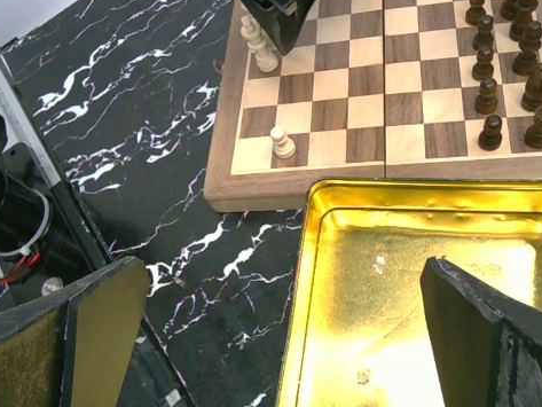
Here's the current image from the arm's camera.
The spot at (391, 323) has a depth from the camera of 332 mm.
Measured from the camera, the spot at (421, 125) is 367 mm away.
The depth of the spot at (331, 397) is 322 mm.
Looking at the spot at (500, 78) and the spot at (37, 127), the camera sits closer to the spot at (500, 78).
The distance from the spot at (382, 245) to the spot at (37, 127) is 380 mm.
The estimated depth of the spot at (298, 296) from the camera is 319 mm.
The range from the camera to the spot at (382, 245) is 357 mm.
